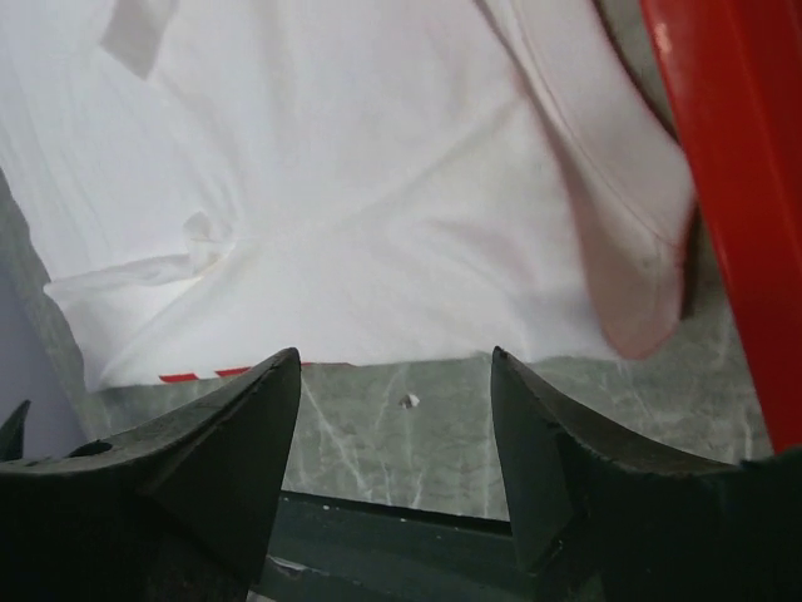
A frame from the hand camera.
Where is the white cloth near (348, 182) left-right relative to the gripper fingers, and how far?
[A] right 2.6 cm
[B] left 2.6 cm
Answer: [B]
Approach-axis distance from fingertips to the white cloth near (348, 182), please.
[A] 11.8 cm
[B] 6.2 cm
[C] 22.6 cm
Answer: [A]
